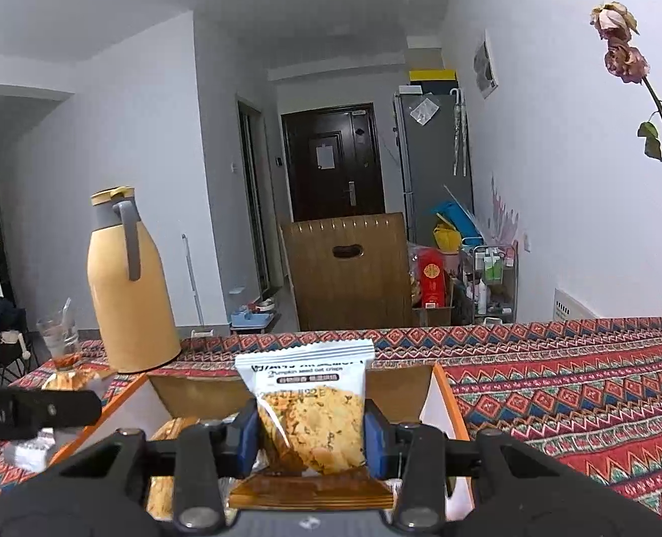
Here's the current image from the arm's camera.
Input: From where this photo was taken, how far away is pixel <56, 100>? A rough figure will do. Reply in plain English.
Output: From where the picture was taken, pixel <56, 100> is about 104in away.
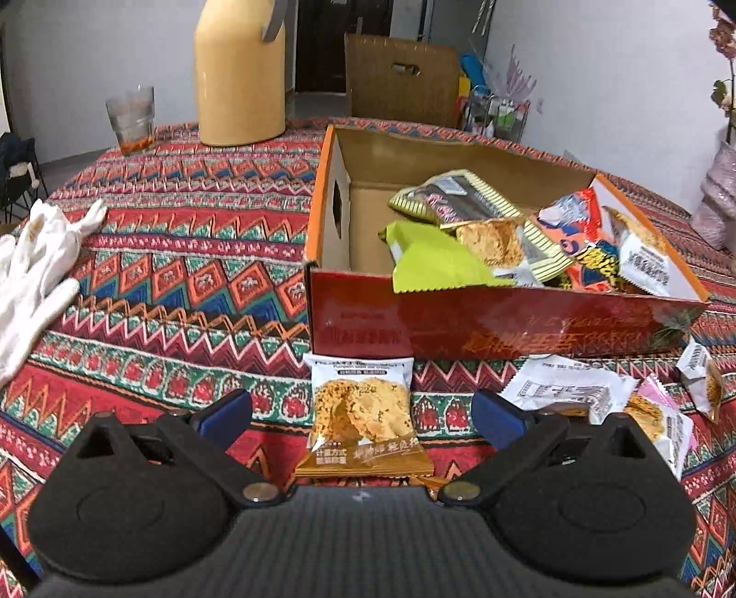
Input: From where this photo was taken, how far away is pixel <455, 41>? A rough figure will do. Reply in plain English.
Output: From where the picture was taken, pixel <455, 41> is about 84in away.
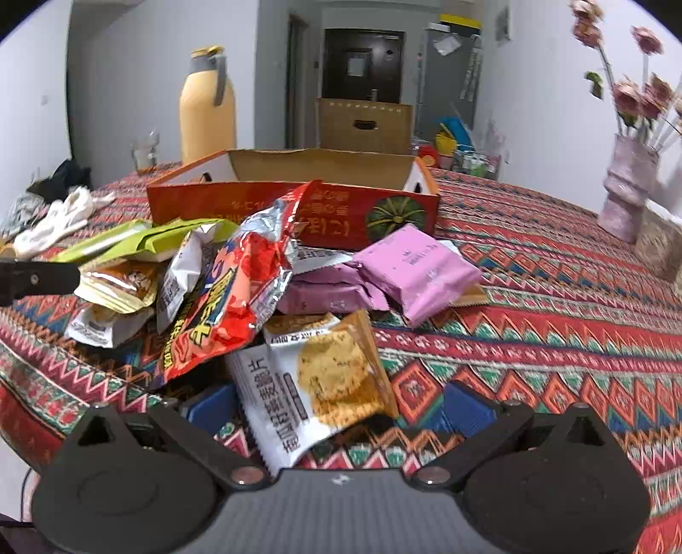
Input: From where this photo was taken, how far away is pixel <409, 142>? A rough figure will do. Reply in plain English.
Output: From where the picture was taken, pixel <409, 142> is about 45in away.
